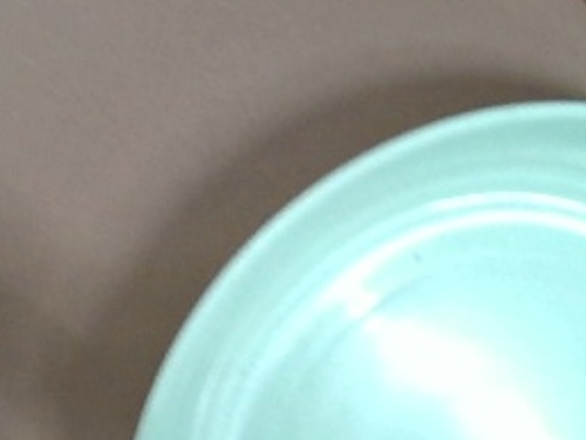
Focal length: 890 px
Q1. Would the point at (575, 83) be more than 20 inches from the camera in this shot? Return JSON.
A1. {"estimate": false}

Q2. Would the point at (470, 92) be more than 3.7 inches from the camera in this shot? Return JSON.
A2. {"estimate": true}

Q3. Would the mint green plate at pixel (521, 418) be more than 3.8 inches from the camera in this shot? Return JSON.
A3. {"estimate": true}

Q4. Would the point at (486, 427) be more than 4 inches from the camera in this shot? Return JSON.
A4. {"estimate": true}

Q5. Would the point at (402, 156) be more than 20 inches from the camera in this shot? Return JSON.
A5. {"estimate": false}

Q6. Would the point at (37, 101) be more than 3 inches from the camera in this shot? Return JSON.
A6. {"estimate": true}

